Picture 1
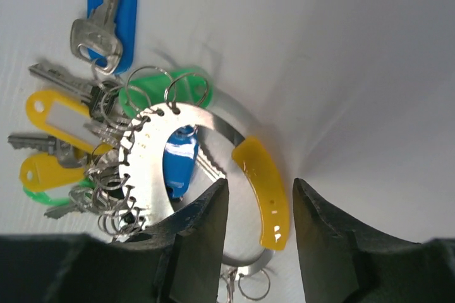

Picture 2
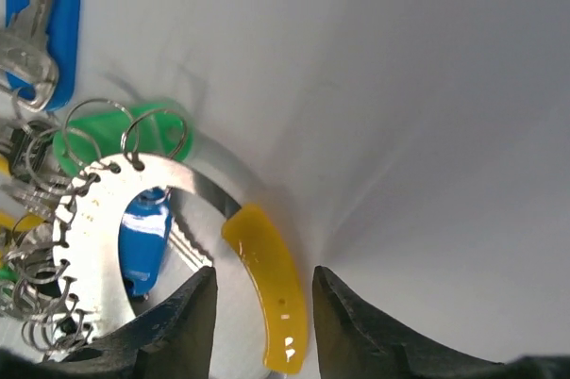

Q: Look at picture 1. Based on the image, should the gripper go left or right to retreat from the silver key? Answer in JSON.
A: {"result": "right"}
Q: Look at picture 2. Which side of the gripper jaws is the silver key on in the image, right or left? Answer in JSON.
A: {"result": "left"}
